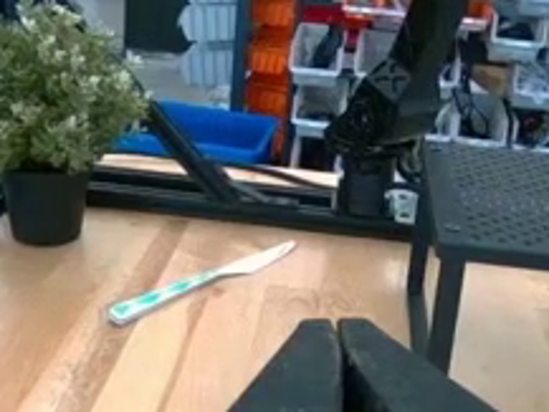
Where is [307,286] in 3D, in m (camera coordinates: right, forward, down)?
(0.029, 0.729, 0.072)

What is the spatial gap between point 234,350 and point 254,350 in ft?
0.051

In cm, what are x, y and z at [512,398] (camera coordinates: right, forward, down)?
(17.0, 58.9, 13.8)

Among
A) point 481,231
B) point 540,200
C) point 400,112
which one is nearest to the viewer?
point 481,231

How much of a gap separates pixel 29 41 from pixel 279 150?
6.796 ft

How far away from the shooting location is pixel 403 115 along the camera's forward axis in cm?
77.9

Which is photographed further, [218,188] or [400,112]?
[218,188]

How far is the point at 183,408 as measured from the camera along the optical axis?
1.789ft

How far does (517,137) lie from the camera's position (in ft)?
8.032

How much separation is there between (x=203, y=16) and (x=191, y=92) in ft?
1.776

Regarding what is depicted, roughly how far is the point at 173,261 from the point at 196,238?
0.058 metres

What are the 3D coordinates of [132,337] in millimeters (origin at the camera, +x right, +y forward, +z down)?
(-109, 622, 101)

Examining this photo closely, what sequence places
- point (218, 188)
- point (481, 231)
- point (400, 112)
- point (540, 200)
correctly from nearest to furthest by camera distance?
point (481, 231) → point (540, 200) → point (400, 112) → point (218, 188)

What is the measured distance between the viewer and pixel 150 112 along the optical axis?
2.633 ft

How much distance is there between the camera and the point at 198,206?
847mm

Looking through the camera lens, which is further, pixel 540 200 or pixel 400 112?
pixel 400 112

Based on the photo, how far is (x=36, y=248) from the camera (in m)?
0.755

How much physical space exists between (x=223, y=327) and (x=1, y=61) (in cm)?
28.3

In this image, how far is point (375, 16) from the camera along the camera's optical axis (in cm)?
240.9

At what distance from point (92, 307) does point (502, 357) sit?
1.080 ft

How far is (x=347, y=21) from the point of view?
2.498 meters

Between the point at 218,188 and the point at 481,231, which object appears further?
the point at 218,188

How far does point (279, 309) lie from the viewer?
0.684m
